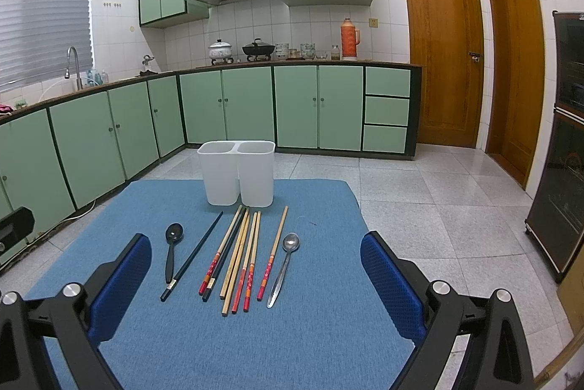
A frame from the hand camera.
Operator: Would pulling the black spoon at 173,233 toward the metal spoon at 290,244 mean dragging it to the left in the image?
Robot: No.
Operator: Imagine wiping the image blank with a sideways stroke beginning at the left border. Does the black spoon at 173,233 vanish ahead of the centre point?
Robot: Yes.
